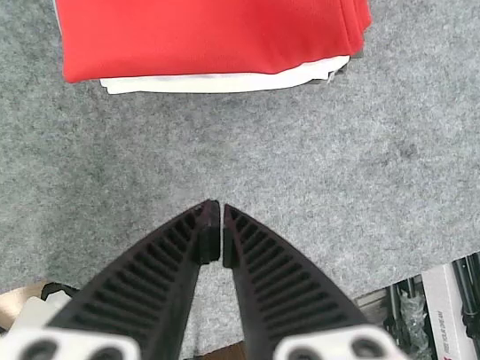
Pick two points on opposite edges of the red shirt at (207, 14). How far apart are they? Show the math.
Actual size ≈ 13.8 cm
Endpoints: (56, 14), (370, 14)
Size in pixels = 370 - 56 = 314 px
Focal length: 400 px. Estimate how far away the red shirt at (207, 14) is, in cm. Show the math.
Depth = focal length * actual size / size in pixels = 400 * 13.8 / 314 = 17.6 cm
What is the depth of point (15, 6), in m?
0.23
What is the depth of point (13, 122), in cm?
24.2
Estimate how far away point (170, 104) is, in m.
0.26
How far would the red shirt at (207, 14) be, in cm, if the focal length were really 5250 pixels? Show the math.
Depth = focal length * actual size / size in pixels = 5250 * 13.8 / 314 = 230.7 cm
